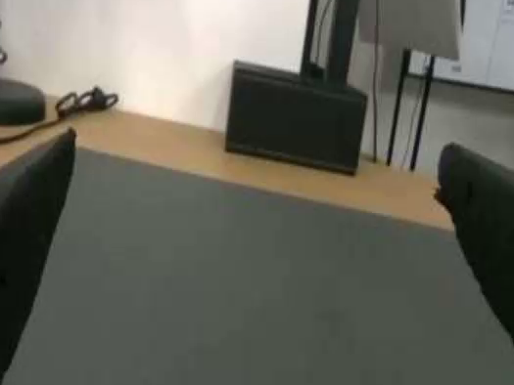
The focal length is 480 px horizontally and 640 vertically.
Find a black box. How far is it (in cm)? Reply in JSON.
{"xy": [289, 117], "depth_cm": 69.5}
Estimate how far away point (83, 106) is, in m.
0.763
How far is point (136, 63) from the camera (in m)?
0.825
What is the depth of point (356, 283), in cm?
40.4
